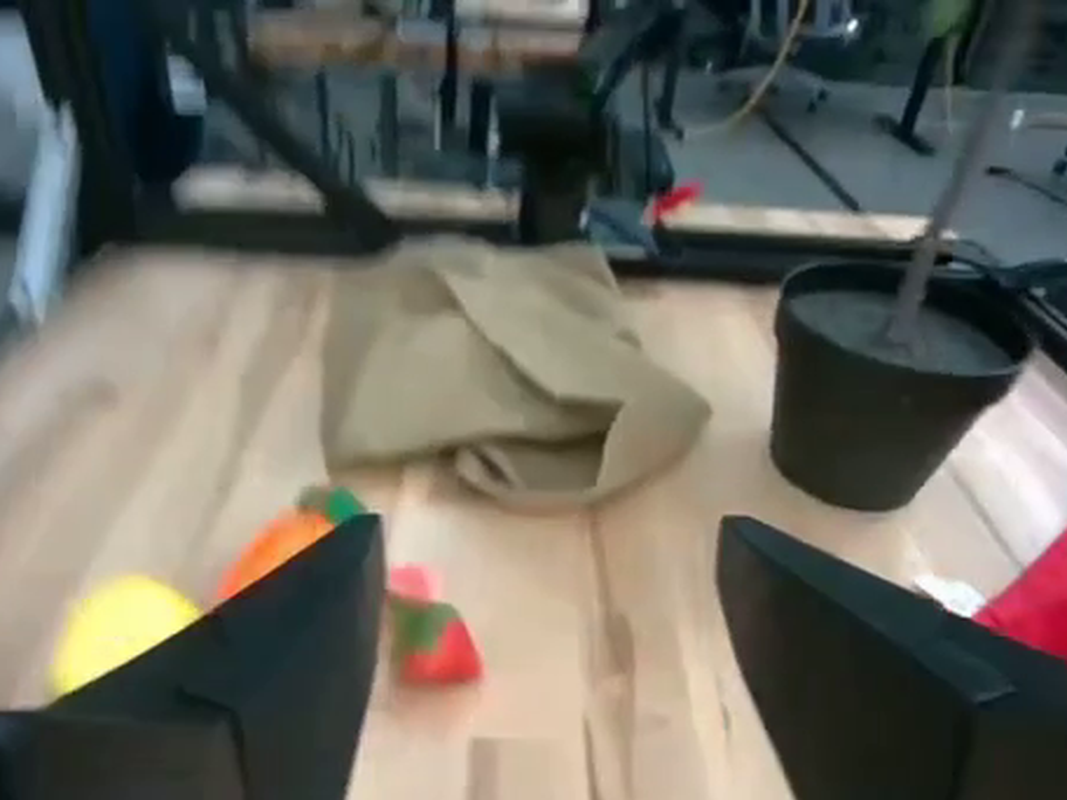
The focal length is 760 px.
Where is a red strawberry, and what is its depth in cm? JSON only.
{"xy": [438, 656], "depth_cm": 28.8}
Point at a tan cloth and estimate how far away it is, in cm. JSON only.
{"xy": [490, 366], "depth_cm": 43.4}
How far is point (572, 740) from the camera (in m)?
0.288
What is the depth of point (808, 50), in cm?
455.8
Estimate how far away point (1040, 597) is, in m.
0.334
